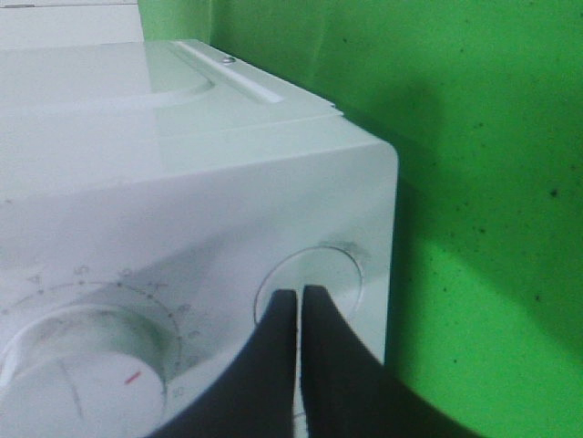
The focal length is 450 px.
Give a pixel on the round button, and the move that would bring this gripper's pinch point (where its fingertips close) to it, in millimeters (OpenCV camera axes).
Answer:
(339,270), offset (14, -11, 15)

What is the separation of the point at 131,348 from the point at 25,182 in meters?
0.044

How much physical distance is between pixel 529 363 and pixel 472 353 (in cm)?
2.2

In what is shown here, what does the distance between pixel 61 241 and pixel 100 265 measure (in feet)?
0.034

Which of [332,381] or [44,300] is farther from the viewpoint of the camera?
[44,300]

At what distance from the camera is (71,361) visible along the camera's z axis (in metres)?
0.098

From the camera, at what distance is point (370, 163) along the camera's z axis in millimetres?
127

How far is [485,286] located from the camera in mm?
131

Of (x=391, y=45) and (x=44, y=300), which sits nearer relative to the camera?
(x=44, y=300)

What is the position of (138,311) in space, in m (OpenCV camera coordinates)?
(-0.038, 0.027, 0.115)

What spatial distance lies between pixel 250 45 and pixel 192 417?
0.264 m

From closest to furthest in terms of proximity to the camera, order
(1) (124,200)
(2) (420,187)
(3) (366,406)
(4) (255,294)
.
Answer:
(3) (366,406) → (1) (124,200) → (4) (255,294) → (2) (420,187)

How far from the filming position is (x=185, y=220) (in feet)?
0.366

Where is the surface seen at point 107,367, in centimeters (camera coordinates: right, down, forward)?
(-4.1, 3.6, 10.1)

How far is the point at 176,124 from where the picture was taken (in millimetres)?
143

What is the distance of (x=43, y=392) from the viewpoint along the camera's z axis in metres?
0.098

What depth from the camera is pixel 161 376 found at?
0.359ft

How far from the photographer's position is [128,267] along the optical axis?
0.362ft
